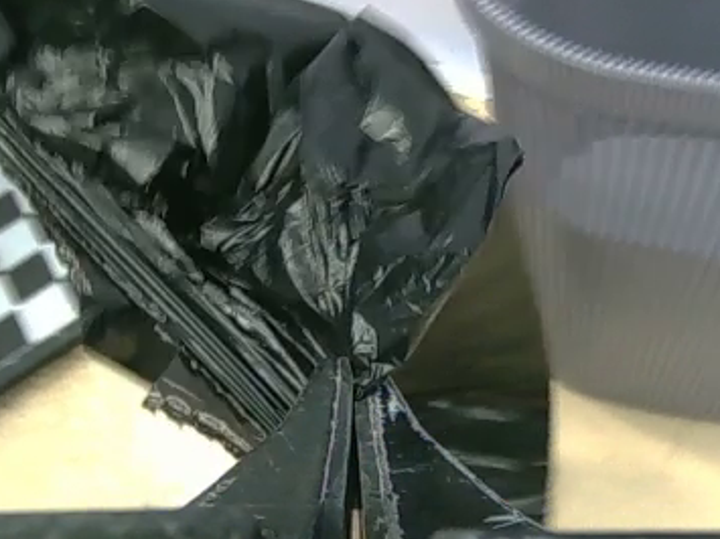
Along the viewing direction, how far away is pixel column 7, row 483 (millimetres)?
roughly 519 millimeters
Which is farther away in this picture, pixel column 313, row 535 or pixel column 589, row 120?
pixel column 589, row 120
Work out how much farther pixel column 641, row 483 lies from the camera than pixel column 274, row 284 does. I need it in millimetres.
roughly 301 millimeters
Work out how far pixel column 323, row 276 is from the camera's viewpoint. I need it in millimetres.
roughly 140 millimeters
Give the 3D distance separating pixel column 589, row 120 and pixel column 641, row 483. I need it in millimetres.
roughly 272 millimeters
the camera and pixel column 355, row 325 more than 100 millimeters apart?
yes
